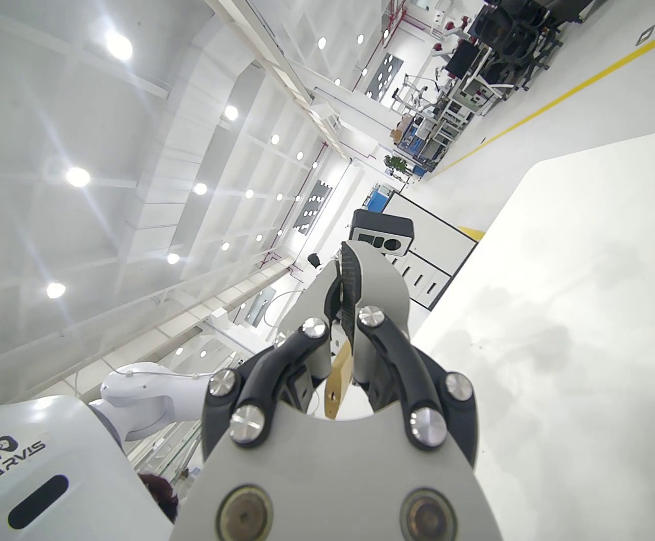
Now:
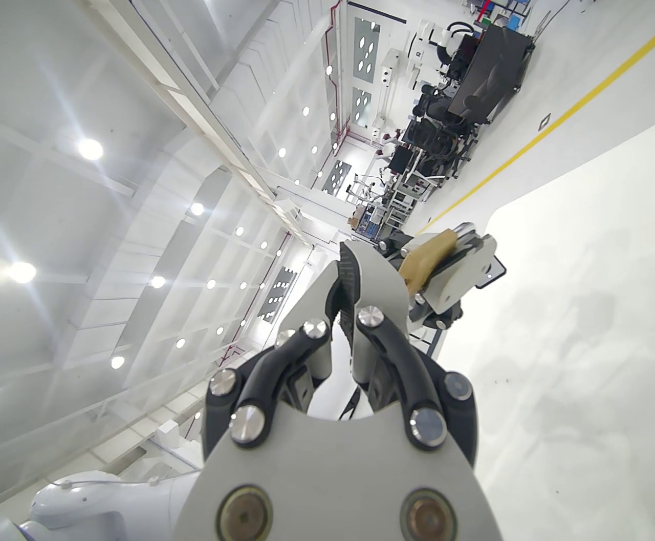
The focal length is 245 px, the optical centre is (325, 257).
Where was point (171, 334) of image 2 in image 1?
[216, 238]
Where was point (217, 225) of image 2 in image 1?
[252, 131]
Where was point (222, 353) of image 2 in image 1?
[261, 258]
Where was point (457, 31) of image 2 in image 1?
out of view
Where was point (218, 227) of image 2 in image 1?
[253, 134]
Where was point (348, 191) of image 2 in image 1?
[394, 97]
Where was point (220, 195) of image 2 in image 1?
[254, 97]
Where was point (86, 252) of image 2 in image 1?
[132, 159]
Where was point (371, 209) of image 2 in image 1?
[419, 120]
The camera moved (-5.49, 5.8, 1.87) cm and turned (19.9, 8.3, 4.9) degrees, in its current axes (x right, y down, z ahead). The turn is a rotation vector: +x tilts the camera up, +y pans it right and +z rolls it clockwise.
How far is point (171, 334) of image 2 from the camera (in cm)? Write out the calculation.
Match in image 1: (216, 238)
Lens distortion: small
With the camera's turn undone = (216, 238) rotated by (-19.9, -8.3, -4.9) degrees = (166, 339)
Disparity in x = 166 − 171 = -5 px, too small to triangulate
Estimated depth ≈ 446.5 cm
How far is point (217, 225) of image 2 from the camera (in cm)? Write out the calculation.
Match in image 1: (252, 131)
Lens distortion: small
With the camera's turn undone = (252, 131) rotated by (-19.9, -8.3, -4.9) degrees = (214, 229)
Disparity in y = 229 − 225 = 4 px, too small to triangulate
Estimated depth ≈ 460.4 cm
